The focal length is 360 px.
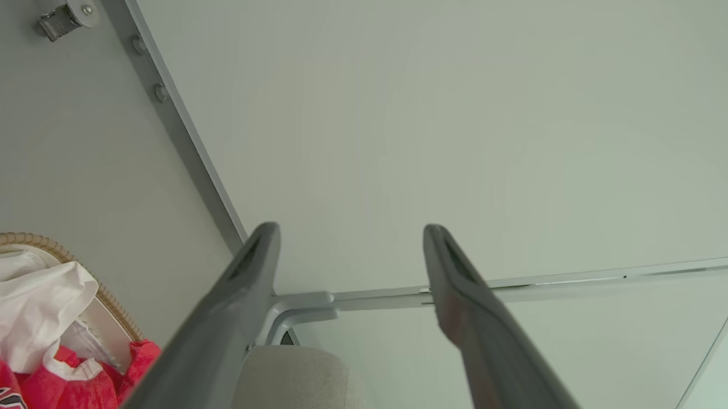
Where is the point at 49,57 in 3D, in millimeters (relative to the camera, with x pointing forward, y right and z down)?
(511, -481, -230)

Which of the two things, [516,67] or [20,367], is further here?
[516,67]

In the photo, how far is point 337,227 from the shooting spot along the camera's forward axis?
838mm

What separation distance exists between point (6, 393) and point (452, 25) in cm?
73.9

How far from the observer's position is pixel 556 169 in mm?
713

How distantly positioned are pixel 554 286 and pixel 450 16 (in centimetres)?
62.9

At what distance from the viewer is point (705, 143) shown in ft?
2.110

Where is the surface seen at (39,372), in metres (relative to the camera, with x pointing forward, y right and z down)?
(0.311, -0.332, 0.171)

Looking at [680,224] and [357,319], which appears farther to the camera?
[357,319]

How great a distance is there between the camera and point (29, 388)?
0.994ft

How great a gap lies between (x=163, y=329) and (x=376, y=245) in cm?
50.4

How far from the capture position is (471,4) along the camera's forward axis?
58.9 cm

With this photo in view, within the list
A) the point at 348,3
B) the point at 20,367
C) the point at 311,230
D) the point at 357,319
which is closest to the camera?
the point at 20,367

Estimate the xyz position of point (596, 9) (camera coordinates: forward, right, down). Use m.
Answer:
(0.565, 0.354, -0.296)

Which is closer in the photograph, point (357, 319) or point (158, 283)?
point (158, 283)

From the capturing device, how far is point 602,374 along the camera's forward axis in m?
0.971

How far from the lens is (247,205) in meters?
0.814

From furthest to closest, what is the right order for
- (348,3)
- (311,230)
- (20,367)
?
1. (311,230)
2. (348,3)
3. (20,367)

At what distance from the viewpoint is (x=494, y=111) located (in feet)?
2.205

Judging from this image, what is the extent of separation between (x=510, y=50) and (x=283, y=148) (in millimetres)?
448

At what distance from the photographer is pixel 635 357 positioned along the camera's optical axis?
92.8cm

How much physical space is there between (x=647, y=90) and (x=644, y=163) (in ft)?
0.469

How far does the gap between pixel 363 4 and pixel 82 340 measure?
64.1 centimetres
